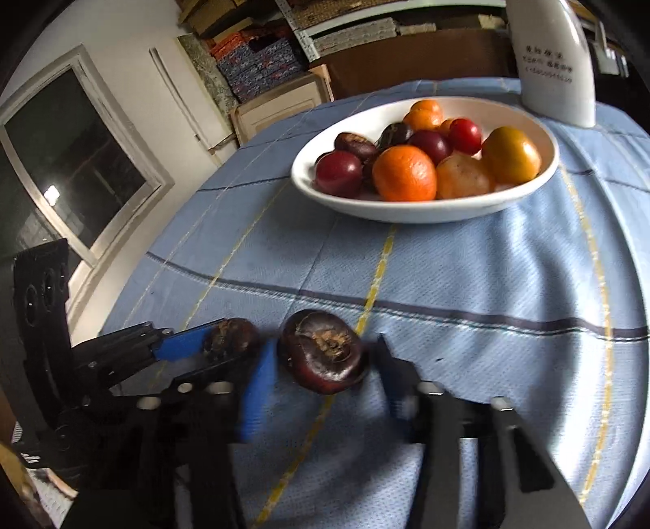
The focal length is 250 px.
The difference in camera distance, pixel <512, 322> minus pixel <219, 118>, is -1095 millimeters.
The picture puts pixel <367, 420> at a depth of 106 millimeters.
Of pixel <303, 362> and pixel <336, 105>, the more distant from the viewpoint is pixel <336, 105>.
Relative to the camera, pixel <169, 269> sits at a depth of 298 millimeters.
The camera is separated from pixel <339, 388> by 106 millimeters.
